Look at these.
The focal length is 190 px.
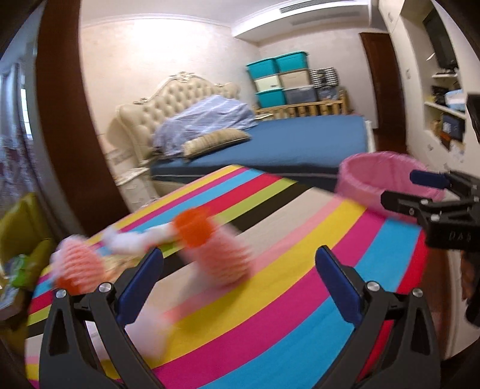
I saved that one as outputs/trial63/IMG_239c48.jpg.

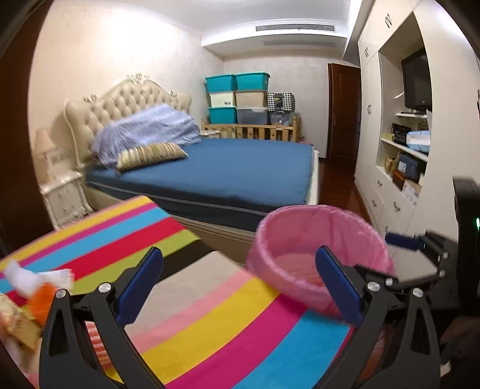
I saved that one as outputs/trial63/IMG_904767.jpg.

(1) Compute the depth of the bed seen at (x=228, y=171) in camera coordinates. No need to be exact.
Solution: 1.07 meters
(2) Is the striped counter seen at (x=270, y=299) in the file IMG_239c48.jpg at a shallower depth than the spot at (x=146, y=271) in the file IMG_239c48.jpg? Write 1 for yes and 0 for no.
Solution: 0
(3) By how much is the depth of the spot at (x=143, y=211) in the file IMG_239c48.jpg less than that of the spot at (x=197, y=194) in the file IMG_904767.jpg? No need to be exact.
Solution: 0.39 meters
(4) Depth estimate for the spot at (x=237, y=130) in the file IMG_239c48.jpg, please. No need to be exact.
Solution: 1.48 meters
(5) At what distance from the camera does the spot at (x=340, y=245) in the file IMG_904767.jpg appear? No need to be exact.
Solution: 0.35 meters
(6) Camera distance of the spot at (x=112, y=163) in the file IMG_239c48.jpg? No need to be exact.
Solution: 1.62 meters
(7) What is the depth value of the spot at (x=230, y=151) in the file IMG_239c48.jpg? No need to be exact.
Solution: 1.30 meters
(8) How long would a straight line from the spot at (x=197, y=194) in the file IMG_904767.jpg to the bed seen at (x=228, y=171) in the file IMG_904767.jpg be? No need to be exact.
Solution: 0.29 meters
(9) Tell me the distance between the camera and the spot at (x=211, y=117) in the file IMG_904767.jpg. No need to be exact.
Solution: 3.29 meters
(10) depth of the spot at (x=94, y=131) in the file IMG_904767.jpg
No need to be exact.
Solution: 1.39 meters
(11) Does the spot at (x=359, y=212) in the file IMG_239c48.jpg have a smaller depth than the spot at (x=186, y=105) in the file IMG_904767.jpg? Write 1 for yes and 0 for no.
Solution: 1
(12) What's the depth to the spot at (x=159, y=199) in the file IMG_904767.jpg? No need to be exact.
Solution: 0.97 meters
